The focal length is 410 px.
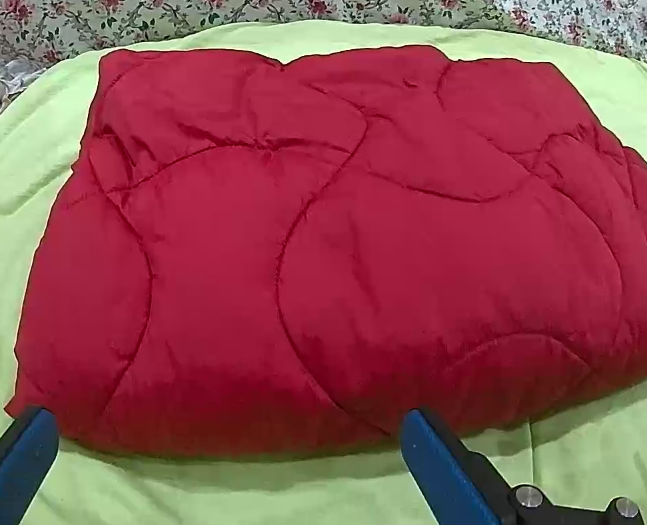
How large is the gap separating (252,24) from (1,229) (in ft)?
1.386

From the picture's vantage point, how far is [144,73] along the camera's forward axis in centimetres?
25.9

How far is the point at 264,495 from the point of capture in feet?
0.640

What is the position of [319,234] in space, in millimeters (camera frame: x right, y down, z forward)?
(-2, -13, 194)

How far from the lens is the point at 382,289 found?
0.587 feet

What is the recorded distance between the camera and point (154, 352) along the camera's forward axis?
0.164 m

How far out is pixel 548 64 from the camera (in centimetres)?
35.5

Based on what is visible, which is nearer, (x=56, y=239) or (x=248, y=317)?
(x=248, y=317)

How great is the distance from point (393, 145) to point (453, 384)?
13.8cm

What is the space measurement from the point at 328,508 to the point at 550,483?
0.471ft

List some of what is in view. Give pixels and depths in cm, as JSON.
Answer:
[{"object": "quilt", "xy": [355, 261], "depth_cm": 18.6}]

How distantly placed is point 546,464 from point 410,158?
0.207 meters

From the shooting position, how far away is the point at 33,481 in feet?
0.236

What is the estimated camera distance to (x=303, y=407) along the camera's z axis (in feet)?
0.561

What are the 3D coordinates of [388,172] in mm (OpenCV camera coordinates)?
(37, -49, 221)

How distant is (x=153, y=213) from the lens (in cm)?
20.3

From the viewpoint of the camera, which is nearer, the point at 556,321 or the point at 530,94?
the point at 556,321

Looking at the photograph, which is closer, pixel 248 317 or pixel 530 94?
pixel 248 317
